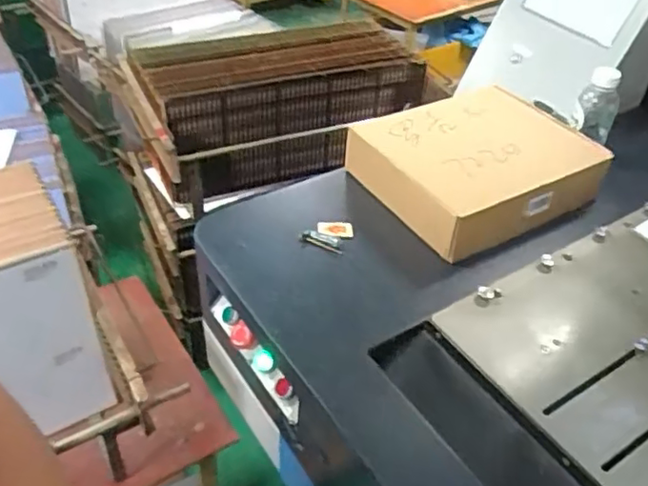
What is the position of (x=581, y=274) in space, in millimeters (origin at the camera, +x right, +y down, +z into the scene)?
(357, 44, 868)

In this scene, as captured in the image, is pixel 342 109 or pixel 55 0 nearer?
pixel 342 109

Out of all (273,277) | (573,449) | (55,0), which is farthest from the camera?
(55,0)

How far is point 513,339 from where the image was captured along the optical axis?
30.23 inches

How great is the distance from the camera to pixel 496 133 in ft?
3.248

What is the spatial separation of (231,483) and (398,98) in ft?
3.254

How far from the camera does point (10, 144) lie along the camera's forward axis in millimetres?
1465

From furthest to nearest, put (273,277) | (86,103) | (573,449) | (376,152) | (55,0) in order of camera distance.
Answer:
1. (86,103)
2. (55,0)
3. (376,152)
4. (273,277)
5. (573,449)

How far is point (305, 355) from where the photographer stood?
29.86 inches

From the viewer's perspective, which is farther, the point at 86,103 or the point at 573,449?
the point at 86,103

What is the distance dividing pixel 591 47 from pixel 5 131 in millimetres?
1290

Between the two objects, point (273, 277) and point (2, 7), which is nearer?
point (273, 277)

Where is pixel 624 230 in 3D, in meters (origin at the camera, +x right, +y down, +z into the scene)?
(0.454, -0.019, 0.946)

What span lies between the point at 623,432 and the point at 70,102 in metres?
2.248

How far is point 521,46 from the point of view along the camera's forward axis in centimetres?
129.2

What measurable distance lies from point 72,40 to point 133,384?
68.01 inches

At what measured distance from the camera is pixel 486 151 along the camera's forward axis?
961mm

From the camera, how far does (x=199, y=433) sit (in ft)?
3.297

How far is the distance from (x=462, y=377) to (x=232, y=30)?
1.367m

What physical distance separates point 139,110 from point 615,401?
1.068m

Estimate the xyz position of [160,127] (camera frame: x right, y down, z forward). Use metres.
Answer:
(-0.326, -0.231, 1.248)

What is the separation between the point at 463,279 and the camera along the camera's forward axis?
33.54 inches

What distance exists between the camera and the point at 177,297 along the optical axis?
5.149 feet
